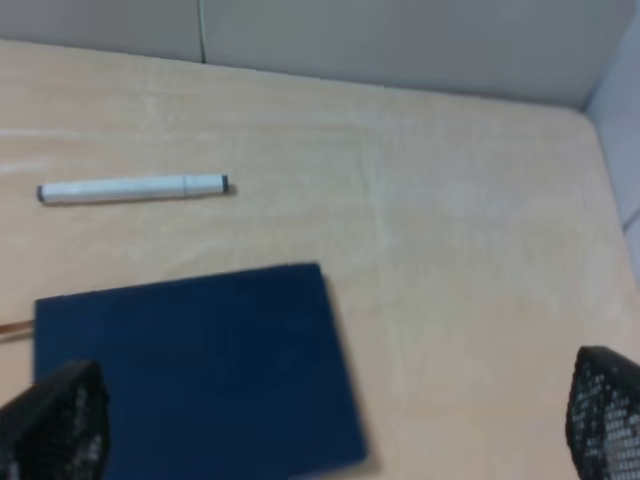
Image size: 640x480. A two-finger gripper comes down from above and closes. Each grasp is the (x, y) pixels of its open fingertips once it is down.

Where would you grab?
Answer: [[136, 176], [137, 210]]

